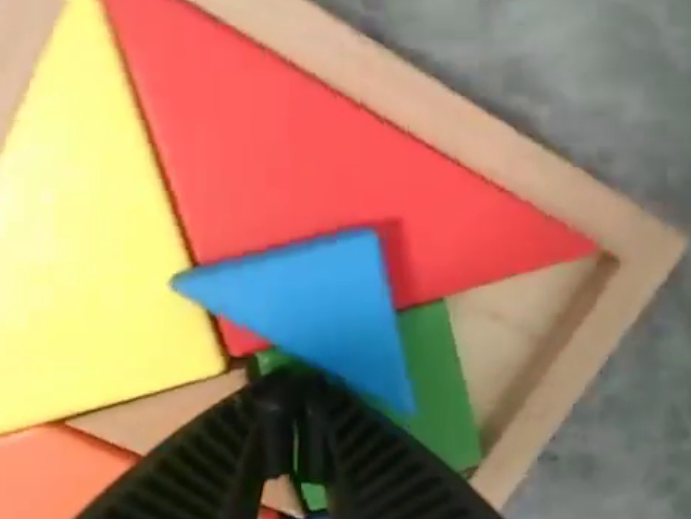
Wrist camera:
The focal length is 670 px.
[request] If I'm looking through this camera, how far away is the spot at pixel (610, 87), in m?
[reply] It's roughly 0.116 m from the lens.
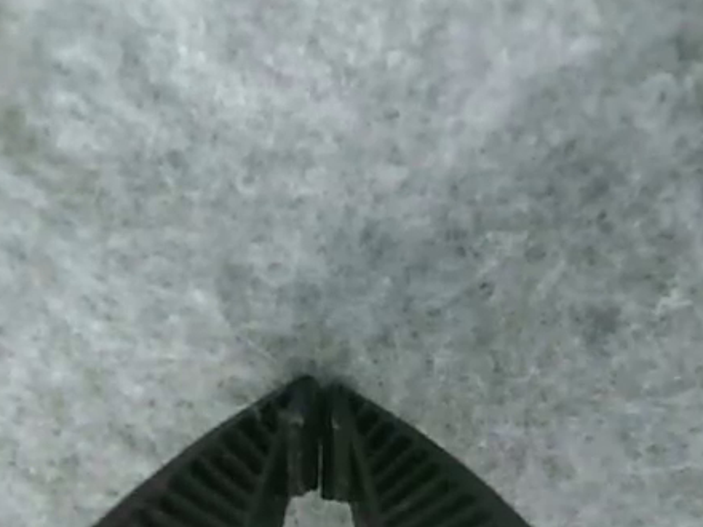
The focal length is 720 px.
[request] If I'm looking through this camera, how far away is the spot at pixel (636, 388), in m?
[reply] It's roughly 0.119 m from the lens.
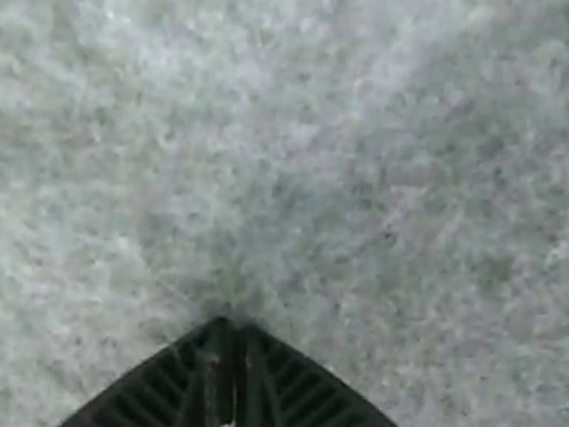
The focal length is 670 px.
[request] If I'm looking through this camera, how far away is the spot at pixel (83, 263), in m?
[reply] It's roughly 0.113 m from the lens.
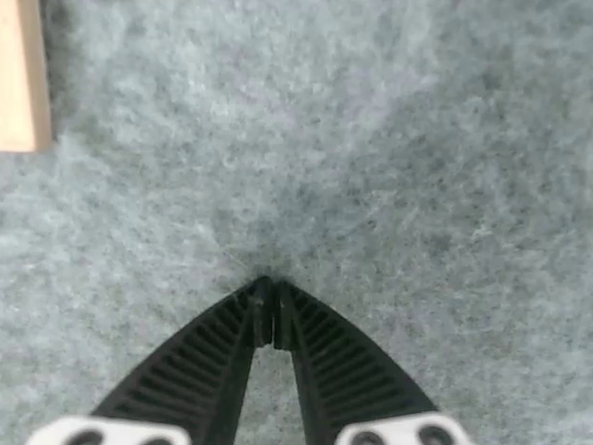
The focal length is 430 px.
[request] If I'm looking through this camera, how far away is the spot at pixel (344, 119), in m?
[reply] It's roughly 0.107 m from the lens.
